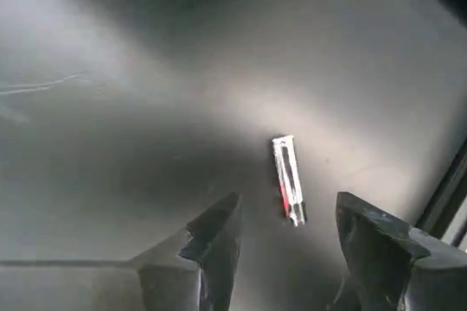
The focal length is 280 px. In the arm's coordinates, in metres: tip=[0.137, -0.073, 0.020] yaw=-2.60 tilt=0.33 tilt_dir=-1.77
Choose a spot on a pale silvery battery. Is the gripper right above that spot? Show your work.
Pale silvery battery: pixel (284, 142)
Where the gripper would land: (268, 189)
Error right in the picture ~ 0.008 m
Error up in the picture ~ 0.022 m
Picture right, in the arm's axes = (cos(yaw), sin(yaw)) = (cos(-2.60), sin(-2.60)) = (-0.857, -0.516)
Picture up, in the arm's axes = (-sin(yaw), cos(yaw)) = (0.516, -0.857)
Move = error right * picture right + error up * picture up = 0.008 * (-0.857, -0.516) + 0.022 * (0.516, -0.857) = (0.004, -0.023) m
Target = tip + move = (0.137, -0.073) + (0.004, -0.023) = (0.141, -0.096) m
Length of the move = sqrt(0.004**2 + (-0.023)**2) = 0.023 m
Lined up (within 0.02 m)? 0.023 >= 0.02, so no
